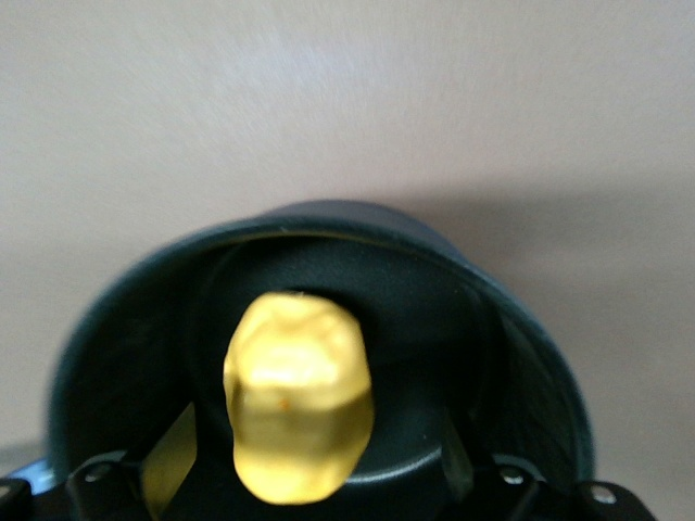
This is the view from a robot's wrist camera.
The in-plane displacement between the gripper axis and the potato amounts to 0.7 cm to the left and 1.2 cm up.
